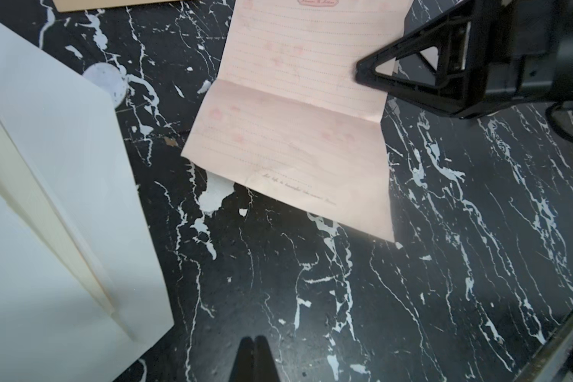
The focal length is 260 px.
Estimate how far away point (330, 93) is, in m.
0.20
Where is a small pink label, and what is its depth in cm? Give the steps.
Pixel: (307, 0)
Edge pixels: (297, 0), (338, 0)
Apparent span = 338 - 297 = 41 px
True span: about 3.5 cm
Depth = focal length * true span / apparent span = 260 * 3.5 / 41 = 22.2 cm
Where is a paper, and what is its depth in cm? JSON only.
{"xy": [287, 132], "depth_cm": 18.1}
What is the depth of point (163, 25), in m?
0.20
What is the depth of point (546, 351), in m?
0.24
